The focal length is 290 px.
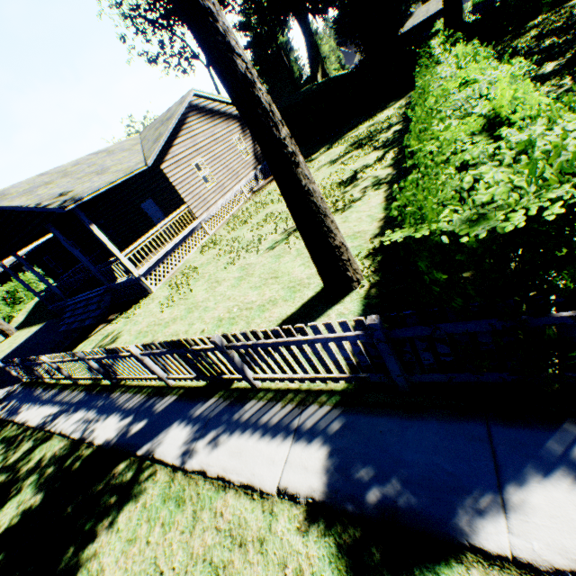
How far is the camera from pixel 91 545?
407 centimetres

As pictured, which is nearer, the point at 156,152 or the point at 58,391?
the point at 58,391

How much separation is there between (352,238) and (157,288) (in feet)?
31.3

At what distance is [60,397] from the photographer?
8695mm

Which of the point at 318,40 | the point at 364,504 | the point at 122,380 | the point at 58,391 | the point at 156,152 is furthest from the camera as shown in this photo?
the point at 318,40

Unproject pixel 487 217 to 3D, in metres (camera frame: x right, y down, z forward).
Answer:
(1.35, -0.48, 1.95)

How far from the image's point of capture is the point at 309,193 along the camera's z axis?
4930 millimetres

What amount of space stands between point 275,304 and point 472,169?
500cm

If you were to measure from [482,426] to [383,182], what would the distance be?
851 cm

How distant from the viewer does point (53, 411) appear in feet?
26.7

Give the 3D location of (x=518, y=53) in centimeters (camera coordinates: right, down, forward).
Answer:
(1143, -1161, 1427)

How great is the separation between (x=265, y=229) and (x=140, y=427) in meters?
8.61

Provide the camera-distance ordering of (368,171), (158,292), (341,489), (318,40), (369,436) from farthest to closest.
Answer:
(318,40)
(158,292)
(368,171)
(369,436)
(341,489)

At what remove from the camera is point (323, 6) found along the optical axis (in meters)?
42.8

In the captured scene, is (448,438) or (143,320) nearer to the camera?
(448,438)

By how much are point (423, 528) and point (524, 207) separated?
274cm

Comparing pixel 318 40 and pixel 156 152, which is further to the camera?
pixel 318 40

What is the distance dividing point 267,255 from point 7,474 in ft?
28.0

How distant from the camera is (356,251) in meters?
7.02

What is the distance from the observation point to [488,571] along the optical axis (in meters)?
2.17

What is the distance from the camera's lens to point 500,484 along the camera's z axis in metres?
2.51

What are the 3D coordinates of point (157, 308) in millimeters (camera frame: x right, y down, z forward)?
(-5037, 779, 11078)

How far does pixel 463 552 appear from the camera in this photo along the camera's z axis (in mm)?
2311
